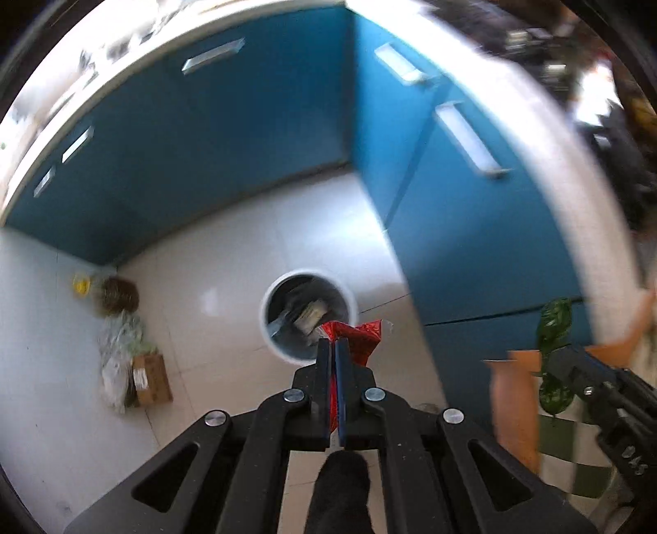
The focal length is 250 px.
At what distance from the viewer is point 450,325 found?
54.8 centimetres

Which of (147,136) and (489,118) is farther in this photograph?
(147,136)

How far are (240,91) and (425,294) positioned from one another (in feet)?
2.368

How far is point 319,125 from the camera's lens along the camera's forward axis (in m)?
0.698

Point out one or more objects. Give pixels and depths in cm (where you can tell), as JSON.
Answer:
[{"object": "blue cabinets", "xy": [254, 140], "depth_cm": 66.6}, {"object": "red sachet", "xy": [357, 335]}, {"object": "checked tablecloth", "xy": [575, 452]}, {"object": "pale floor tiles", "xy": [229, 263], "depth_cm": 91.3}, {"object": "bin", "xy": [308, 316], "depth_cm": 79.3}]

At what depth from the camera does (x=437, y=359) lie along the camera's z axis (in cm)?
71.0

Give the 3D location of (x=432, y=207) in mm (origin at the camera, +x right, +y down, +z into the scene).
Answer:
(194, -141, 450)

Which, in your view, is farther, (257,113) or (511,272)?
(257,113)

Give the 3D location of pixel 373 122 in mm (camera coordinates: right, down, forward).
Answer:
(101, -384, 528)

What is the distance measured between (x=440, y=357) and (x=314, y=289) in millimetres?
435

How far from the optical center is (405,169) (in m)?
0.490

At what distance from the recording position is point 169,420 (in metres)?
0.781

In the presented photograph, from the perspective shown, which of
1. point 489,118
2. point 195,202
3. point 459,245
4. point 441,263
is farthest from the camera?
point 195,202

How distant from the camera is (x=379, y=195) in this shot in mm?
727

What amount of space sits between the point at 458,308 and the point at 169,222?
1046 millimetres

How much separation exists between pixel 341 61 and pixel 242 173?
50.9 centimetres

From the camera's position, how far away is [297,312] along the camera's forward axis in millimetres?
782

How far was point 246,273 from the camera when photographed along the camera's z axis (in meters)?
0.906
